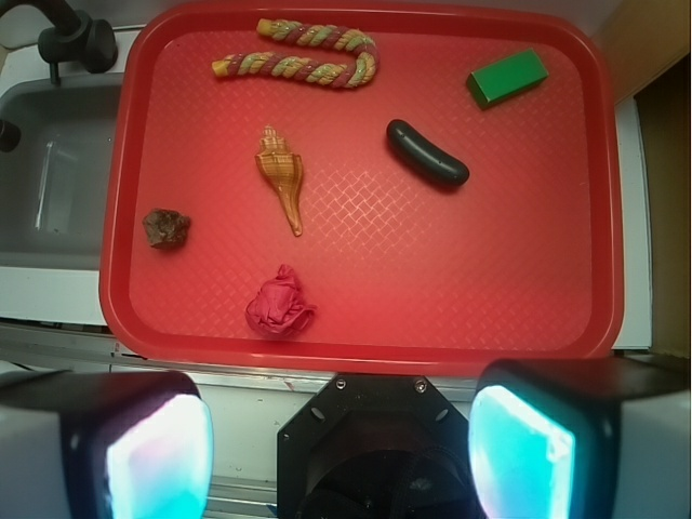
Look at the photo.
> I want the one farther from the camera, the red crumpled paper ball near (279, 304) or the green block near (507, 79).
the green block
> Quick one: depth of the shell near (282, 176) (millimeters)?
roughly 276 millimeters
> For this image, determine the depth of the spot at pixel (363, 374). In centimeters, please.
roughly 27.7 centimeters
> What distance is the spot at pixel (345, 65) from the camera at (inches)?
roughly 11.6 inches
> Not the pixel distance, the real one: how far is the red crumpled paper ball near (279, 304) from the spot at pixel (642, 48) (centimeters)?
roughly 34.9 centimeters
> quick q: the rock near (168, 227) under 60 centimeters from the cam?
yes
